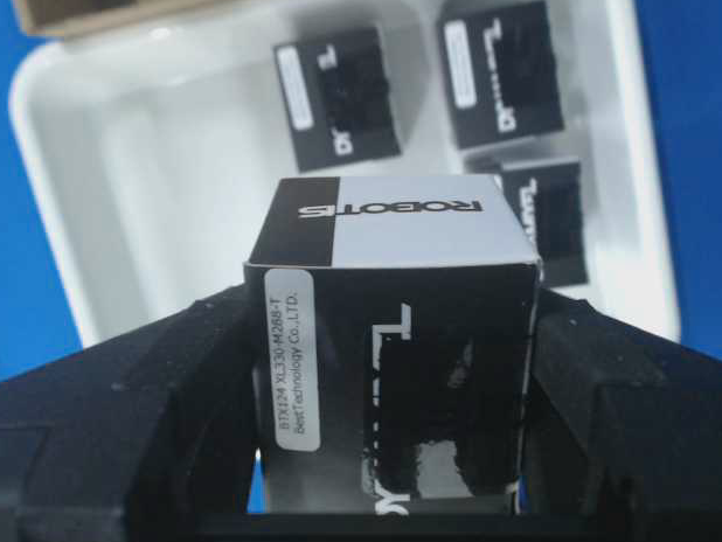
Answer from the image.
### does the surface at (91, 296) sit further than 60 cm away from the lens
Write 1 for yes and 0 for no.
0

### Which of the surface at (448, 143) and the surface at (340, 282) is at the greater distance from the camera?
the surface at (448, 143)

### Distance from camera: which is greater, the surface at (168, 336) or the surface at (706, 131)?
the surface at (706, 131)

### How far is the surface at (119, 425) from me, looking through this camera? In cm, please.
about 8.3 cm

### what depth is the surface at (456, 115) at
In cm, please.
about 33.1 cm

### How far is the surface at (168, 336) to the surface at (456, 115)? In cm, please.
about 24.4 cm

